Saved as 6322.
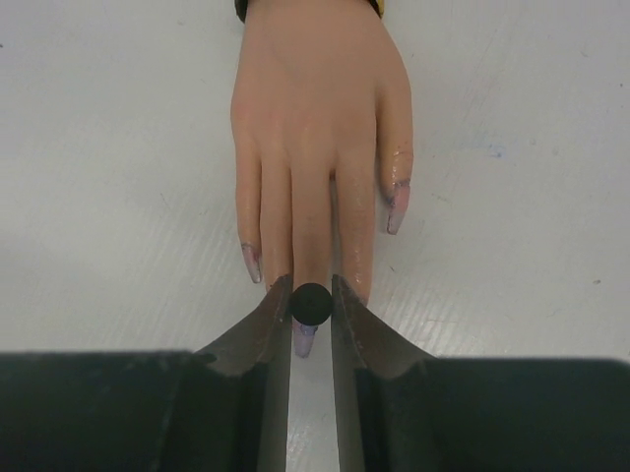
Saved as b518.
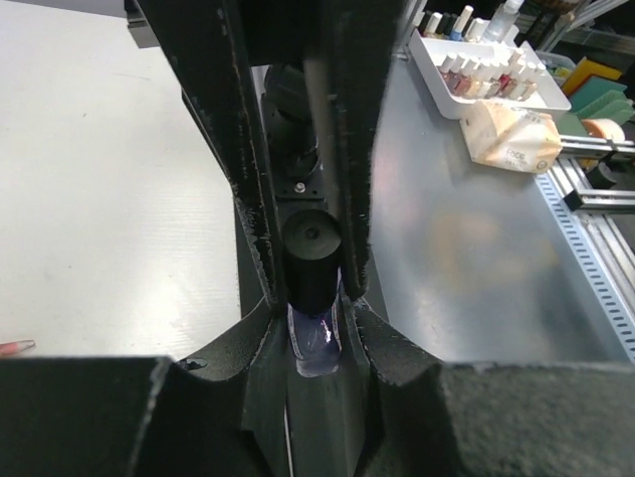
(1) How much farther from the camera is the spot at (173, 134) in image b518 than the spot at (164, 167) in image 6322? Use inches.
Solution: 12 inches.
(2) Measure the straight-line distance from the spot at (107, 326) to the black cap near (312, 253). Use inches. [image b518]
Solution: Approx. 14 inches.
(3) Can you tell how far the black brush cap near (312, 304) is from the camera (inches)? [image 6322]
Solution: Approx. 5 inches.
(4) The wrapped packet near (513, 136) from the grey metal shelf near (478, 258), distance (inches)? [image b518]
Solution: Approx. 9 inches.
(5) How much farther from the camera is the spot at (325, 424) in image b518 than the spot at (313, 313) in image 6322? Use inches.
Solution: 10 inches.
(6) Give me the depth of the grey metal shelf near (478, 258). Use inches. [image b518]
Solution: Approx. 21 inches.
